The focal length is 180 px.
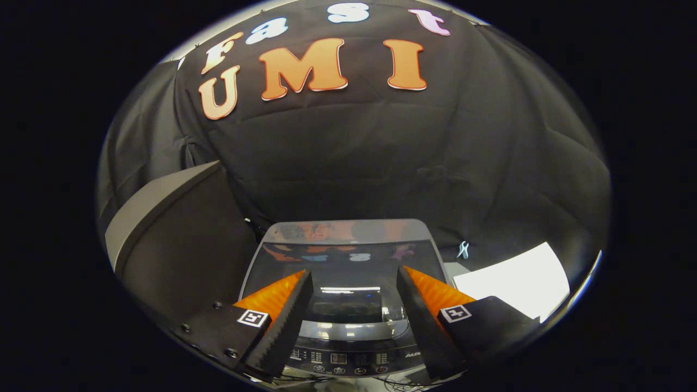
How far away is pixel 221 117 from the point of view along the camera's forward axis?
0.647 meters

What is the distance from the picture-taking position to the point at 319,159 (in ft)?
2.583

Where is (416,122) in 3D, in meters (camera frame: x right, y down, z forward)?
(0.270, -0.392, 0.647)

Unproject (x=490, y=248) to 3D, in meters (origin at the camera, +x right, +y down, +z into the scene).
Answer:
(0.968, 0.360, 0.935)

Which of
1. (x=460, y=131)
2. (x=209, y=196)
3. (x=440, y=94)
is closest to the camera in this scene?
(x=209, y=196)

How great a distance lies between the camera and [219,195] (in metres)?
0.268

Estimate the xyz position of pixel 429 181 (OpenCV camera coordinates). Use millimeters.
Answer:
(384, -129, 824)

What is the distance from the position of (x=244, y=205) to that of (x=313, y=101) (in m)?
0.924

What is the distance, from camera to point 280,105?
0.620 meters

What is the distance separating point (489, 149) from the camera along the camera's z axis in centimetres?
65.1

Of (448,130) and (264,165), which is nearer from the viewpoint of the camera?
(448,130)

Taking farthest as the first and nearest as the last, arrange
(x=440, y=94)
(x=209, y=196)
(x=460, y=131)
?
(x=460, y=131) > (x=440, y=94) > (x=209, y=196)

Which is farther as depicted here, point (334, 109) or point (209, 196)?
point (334, 109)

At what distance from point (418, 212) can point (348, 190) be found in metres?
0.411

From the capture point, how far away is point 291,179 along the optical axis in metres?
0.878

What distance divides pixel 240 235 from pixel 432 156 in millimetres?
806

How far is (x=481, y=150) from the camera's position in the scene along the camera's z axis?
0.668 metres

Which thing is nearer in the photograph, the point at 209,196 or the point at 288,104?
the point at 209,196

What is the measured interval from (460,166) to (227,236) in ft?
3.111

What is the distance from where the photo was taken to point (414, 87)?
21.48 inches

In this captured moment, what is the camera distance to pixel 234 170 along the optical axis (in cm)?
89.1

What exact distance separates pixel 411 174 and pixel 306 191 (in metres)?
0.539

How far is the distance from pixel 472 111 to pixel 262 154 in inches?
41.23
